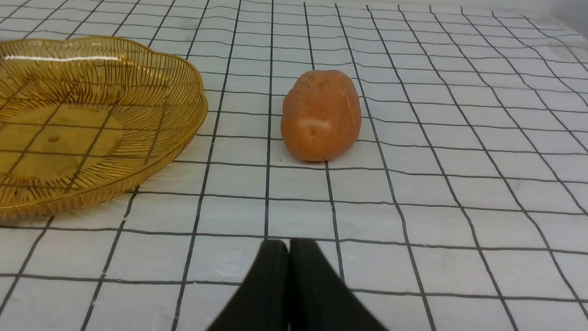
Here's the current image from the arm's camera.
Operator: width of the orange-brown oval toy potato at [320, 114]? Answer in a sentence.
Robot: Side to side, the width of the orange-brown oval toy potato at [320, 114] is about 63 mm.
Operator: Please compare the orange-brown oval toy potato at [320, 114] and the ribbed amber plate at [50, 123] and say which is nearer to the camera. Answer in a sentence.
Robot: Of the orange-brown oval toy potato at [320, 114] and the ribbed amber plate at [50, 123], nearest the camera position is the orange-brown oval toy potato.
